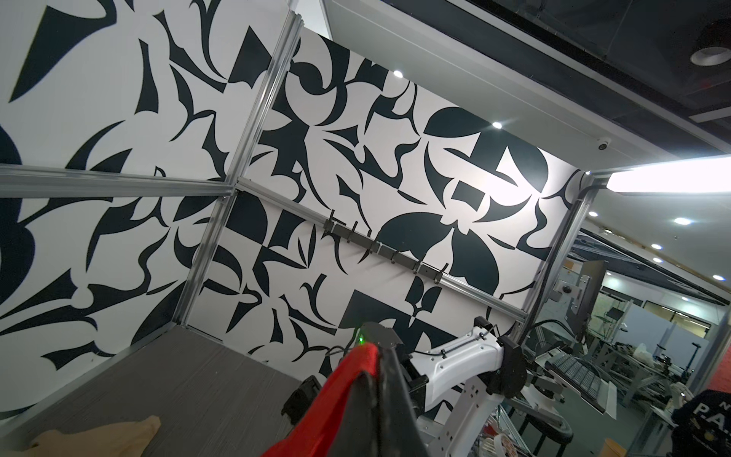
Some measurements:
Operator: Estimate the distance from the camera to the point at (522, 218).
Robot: Somewhere near 83.4cm.
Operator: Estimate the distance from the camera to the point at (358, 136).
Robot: Somewhere near 80.2cm.
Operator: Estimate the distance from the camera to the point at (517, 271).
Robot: Somewhere near 84.6cm.
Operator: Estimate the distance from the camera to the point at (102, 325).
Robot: Somewhere near 56.0cm.
